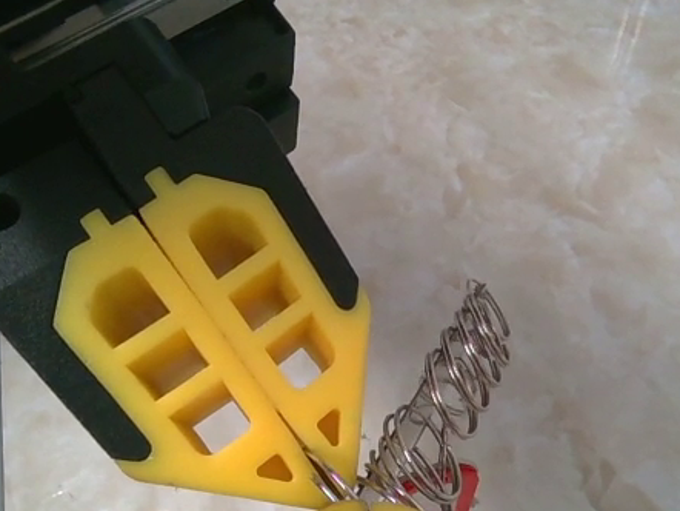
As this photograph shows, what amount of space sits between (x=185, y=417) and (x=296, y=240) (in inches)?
1.44

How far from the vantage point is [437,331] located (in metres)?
0.337

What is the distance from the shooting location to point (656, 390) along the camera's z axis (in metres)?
0.304

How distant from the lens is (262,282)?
10.9 cm

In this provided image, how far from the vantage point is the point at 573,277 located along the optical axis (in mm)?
354

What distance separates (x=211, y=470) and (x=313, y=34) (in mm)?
489

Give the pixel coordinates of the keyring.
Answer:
(457, 370)

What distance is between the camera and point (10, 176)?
9.9 centimetres

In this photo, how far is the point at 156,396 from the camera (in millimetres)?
105

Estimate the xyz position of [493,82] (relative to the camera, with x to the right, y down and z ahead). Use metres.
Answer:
(0.119, -0.134, 0.477)

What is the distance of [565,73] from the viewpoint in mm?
479

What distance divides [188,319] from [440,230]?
11.78 inches

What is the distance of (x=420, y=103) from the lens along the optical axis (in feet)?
1.531

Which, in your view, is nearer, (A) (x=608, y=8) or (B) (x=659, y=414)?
(B) (x=659, y=414)

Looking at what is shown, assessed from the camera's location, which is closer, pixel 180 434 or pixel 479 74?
pixel 180 434

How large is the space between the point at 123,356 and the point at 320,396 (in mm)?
34

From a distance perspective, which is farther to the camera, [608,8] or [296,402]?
[608,8]

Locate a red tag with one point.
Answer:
(459, 487)

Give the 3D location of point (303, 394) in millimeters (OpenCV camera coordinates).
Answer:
(-6, 25, 106)
